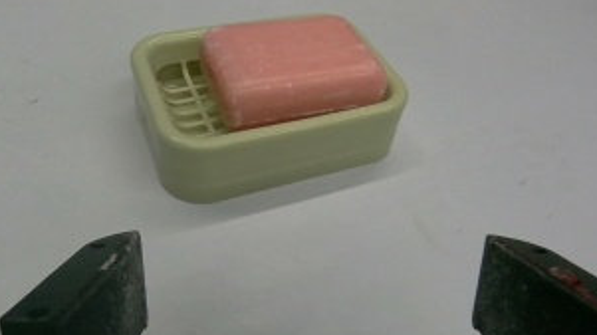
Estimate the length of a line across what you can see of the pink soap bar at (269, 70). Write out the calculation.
True size ≈ 7.6 cm
Edges: (210, 82), (370, 51)
Size in pixels = √((370 - 210)² + (82 - 51)²) = 163 px
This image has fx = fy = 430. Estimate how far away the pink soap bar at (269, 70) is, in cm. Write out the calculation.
Depth = focal length × true size / size in pixels = 430 × 7.6 / 163 = 20.0 cm
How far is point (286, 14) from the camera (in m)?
0.29
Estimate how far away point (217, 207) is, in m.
0.20
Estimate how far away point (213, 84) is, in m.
0.19
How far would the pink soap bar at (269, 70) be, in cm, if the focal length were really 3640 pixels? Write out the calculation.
Depth = focal length × true size / size in pixels = 3640 × 7.6 / 163 = 169.7 cm
